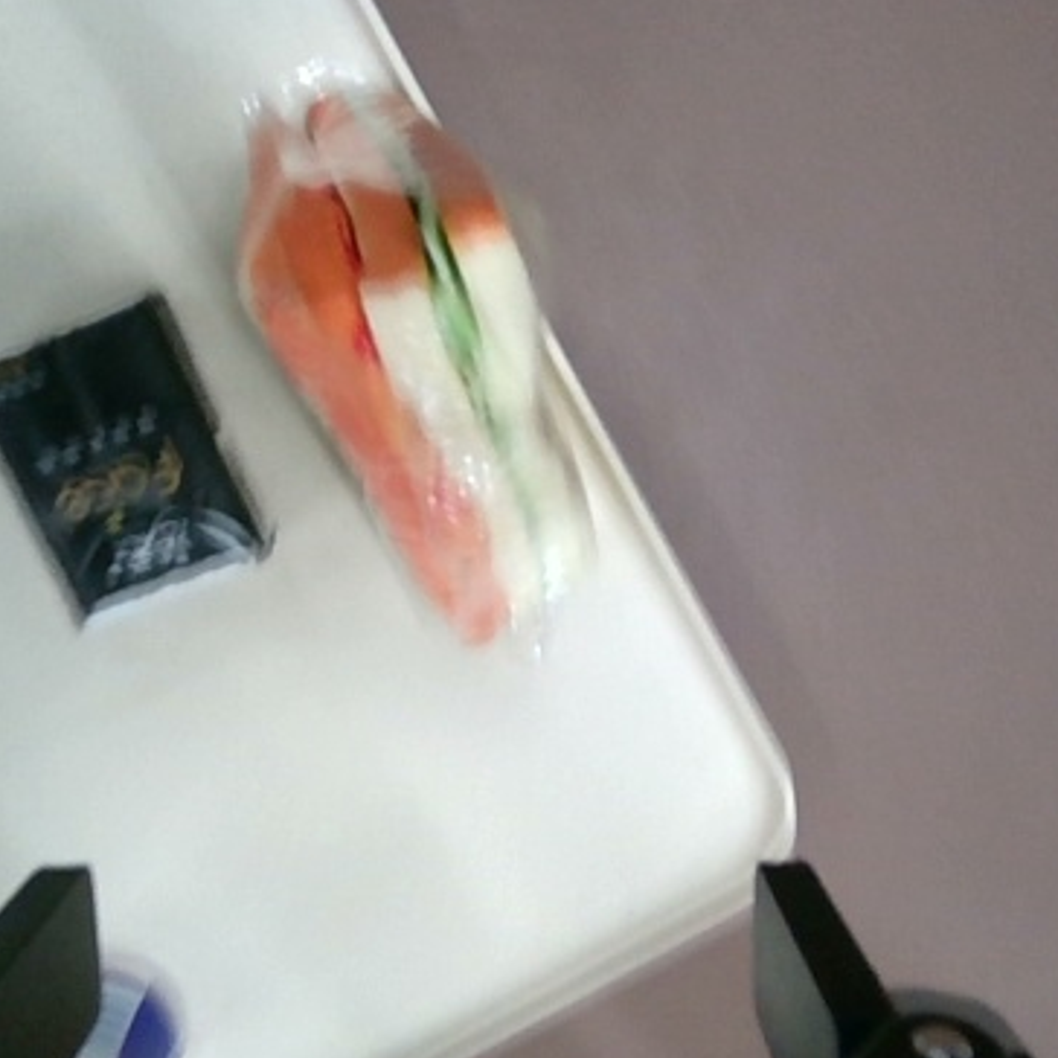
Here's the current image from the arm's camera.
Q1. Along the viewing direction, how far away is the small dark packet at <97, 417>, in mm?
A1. 278 mm

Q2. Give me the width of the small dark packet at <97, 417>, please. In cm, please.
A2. 5.1 cm

